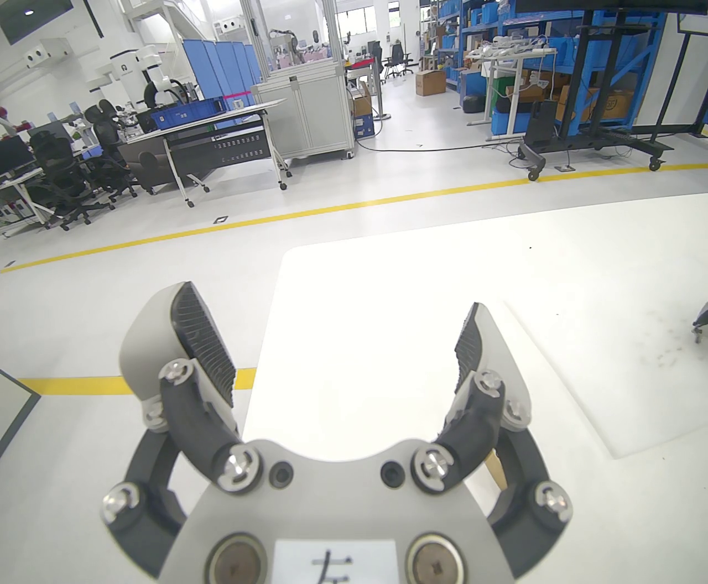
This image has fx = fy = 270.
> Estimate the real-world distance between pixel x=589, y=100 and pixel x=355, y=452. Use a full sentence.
A straight line from pixel x=589, y=100 to pixel x=355, y=452 would be 331 centimetres long.
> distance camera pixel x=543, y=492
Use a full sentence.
Pixel x=543, y=492 lies at roughly 6 centimetres from the camera.
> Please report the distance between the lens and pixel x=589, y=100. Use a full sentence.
Pixel x=589, y=100 lies at roughly 206 centimetres from the camera.
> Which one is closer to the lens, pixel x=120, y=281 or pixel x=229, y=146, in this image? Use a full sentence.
Comparing how far pixel x=120, y=281 and pixel x=229, y=146 are from the camera, the nearer is pixel x=120, y=281.
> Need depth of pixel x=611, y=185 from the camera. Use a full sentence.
From where the picture was taken, pixel x=611, y=185 is about 174 centimetres away.
